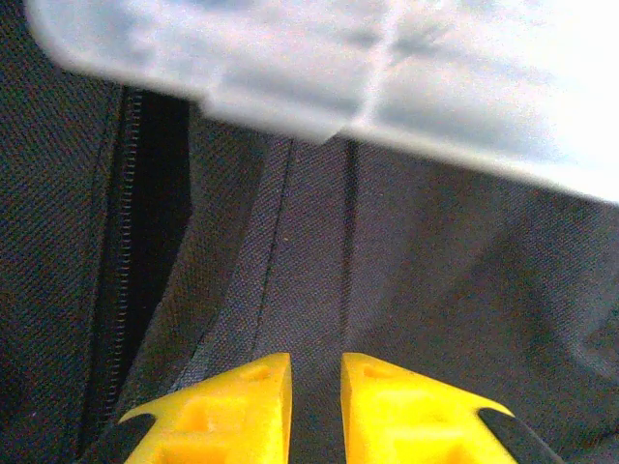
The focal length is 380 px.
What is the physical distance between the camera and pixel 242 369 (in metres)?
0.08

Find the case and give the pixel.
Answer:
[387, 78]

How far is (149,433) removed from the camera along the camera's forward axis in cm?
5.9

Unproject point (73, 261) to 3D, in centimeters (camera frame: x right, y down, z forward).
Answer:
(-6.0, 0.8, 9.5)

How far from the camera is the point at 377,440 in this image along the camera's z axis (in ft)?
0.19

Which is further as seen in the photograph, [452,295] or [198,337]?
[452,295]

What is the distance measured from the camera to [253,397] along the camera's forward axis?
2.77 inches

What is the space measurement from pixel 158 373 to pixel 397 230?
91 mm

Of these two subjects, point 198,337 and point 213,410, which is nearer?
point 213,410

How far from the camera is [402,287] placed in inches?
5.59

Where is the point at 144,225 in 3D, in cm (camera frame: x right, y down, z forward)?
(-4.5, -0.2, 10.4)

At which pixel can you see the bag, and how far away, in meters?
(291,243), 0.127 meters

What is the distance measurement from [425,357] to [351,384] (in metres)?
0.09

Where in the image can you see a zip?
[121,243]

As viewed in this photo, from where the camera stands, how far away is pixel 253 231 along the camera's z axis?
120 millimetres

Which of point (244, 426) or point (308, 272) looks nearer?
point (244, 426)

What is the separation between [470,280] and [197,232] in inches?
4.46

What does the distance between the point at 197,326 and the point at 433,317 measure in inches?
3.70

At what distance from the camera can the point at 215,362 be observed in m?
0.12

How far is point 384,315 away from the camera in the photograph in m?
0.14
